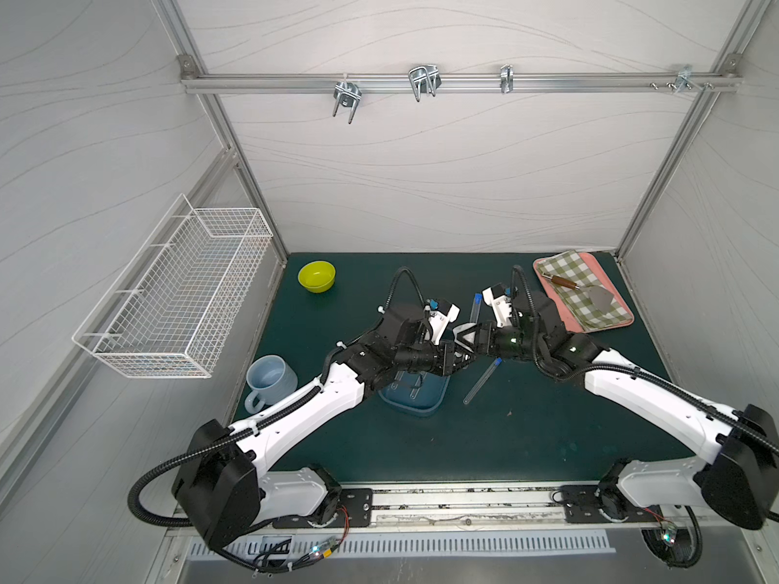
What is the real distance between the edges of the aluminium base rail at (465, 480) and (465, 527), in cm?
8.6
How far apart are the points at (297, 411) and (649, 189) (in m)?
1.115
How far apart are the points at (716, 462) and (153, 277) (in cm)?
91.9
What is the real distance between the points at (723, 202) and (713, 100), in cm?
25.1
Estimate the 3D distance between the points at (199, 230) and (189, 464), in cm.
55.0
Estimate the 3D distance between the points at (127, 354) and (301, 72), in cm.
68.4
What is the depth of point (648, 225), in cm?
114.0
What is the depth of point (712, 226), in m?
0.872
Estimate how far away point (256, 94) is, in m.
0.858
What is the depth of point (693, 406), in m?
0.464
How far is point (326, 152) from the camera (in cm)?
98.1
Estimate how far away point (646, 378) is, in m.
0.510
